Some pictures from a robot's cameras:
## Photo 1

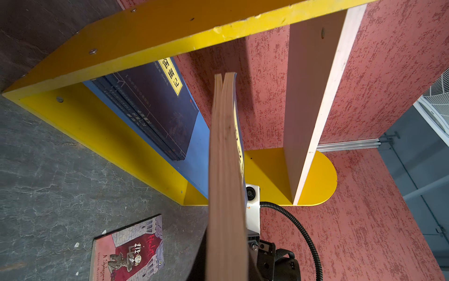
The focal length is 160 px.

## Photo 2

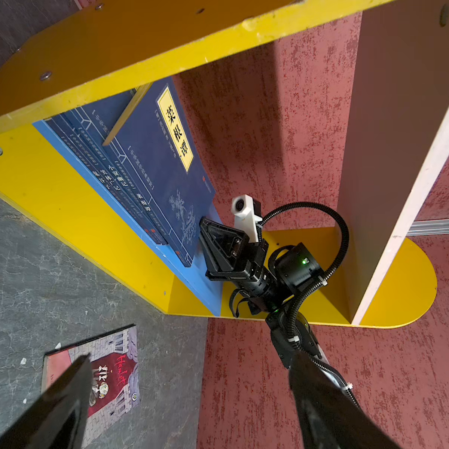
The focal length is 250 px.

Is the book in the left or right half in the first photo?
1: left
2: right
1
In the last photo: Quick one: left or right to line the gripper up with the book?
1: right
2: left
2
